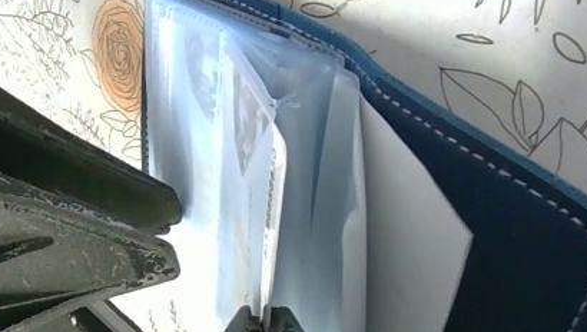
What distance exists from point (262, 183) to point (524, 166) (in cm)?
5.7

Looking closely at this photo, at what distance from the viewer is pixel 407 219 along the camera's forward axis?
13.6 cm

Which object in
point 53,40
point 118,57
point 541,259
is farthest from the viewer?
point 53,40

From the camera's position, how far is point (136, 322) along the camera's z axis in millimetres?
258

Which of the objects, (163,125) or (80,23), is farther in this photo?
(80,23)

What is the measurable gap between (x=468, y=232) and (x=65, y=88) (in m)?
0.189

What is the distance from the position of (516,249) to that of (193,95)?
8.9 centimetres

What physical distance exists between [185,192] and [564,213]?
0.108 metres

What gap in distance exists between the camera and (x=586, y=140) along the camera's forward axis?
11.8 centimetres

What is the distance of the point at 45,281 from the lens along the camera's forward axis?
164mm

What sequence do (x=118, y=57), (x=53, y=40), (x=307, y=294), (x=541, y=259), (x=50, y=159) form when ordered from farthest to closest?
(x=53, y=40), (x=118, y=57), (x=50, y=159), (x=307, y=294), (x=541, y=259)

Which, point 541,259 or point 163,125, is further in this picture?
point 163,125

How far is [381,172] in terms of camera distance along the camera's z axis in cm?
14.4

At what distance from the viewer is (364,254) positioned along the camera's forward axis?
0.478 ft

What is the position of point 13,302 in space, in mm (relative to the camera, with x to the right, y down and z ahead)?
(-78, 38, 166)

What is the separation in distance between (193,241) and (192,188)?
2.0 cm

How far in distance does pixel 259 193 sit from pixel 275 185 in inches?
0.39

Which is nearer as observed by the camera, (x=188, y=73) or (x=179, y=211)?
(x=188, y=73)

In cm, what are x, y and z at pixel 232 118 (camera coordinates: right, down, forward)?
(-1.5, -1.1, 15.5)

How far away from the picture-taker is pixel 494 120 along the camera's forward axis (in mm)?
130

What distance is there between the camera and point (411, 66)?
0.141m

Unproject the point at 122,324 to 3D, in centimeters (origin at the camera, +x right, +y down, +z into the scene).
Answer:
(-7.8, 7.2, 27.3)

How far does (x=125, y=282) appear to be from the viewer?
169mm
